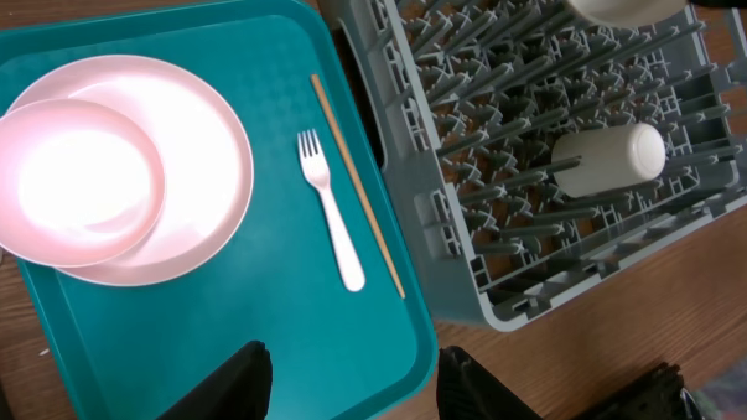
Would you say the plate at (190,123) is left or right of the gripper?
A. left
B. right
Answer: A.
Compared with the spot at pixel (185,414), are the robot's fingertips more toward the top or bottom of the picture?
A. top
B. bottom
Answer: A.
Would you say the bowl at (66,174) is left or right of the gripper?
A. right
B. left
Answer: B.
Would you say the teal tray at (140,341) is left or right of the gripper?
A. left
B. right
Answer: A.
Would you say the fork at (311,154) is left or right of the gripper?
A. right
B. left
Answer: B.
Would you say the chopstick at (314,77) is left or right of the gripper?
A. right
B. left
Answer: B.
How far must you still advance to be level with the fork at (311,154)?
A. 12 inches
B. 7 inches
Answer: A.
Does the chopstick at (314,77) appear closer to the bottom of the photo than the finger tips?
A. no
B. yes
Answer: A.
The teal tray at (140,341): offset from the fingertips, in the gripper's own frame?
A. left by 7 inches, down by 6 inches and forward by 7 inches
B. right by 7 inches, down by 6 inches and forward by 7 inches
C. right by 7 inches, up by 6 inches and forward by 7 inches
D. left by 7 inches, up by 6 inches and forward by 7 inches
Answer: A.
